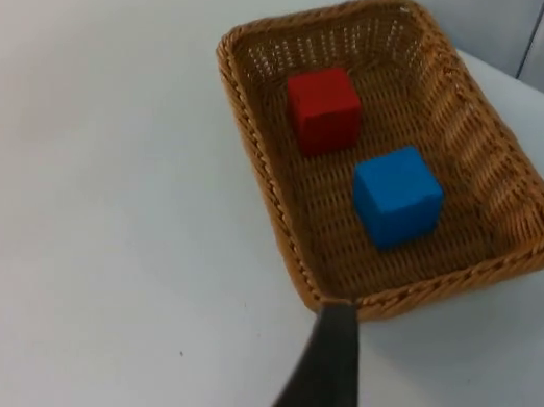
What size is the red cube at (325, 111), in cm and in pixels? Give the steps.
Physical size ≈ 6.8 cm
Opposite edges: (316, 70), (334, 150)
Size in pixels = √((334 - 316)² + (150 - 70)²) = 82 px
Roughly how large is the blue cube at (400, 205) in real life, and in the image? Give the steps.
Physical size ≈ 6.7 cm
Opposite edges: (381, 156), (414, 237)
Size in pixels = √((414 - 381)² + (237 - 156)²) = 87 px
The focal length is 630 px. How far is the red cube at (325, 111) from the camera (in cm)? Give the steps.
Depth = focal length × physical size / size in pixels = 630 × 6.8 / 82 = 52.2 cm
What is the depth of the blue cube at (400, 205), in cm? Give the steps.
Depth = focal length × physical size / size in pixels = 630 × 6.7 / 87 = 48.5 cm
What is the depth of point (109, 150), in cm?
55.7
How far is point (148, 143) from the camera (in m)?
0.563
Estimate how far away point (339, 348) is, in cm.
9.7
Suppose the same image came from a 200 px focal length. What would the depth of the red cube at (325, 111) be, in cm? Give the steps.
Depth = focal length × physical size / size in pixels = 200 × 6.8 / 82 = 16.6 cm
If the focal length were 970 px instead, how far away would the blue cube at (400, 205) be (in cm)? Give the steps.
Depth = focal length × physical size / size in pixels = 970 × 6.7 / 87 = 74.7 cm
